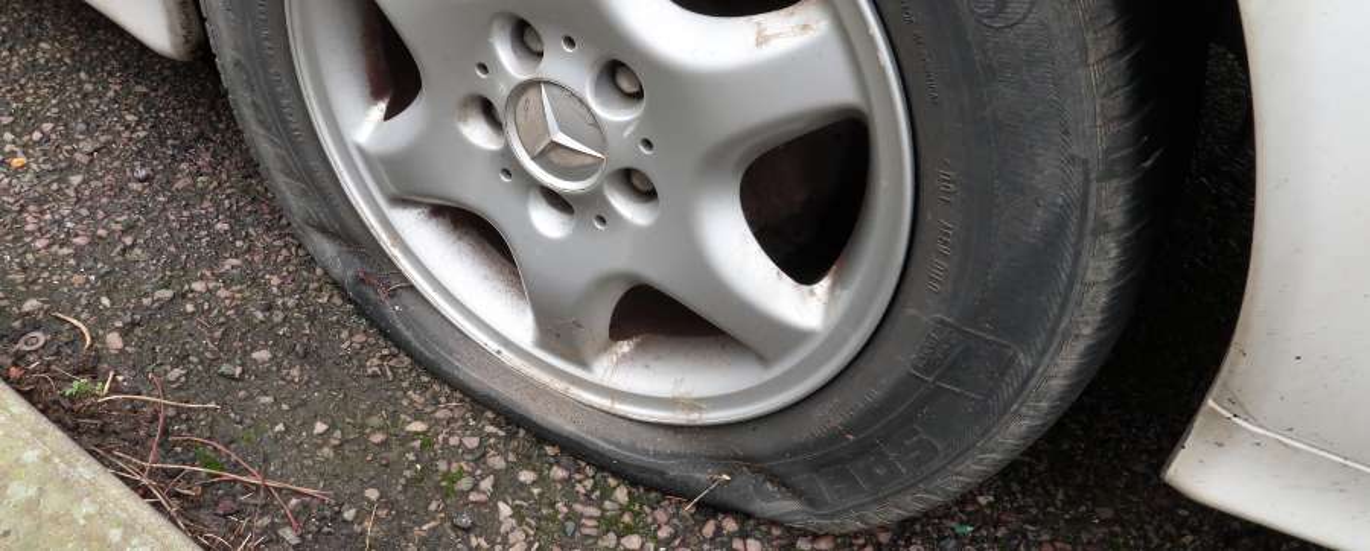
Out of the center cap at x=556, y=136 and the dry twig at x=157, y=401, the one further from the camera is the dry twig.
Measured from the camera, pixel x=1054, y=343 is 40.1 inches away.
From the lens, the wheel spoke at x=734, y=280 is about 43.6 inches away.
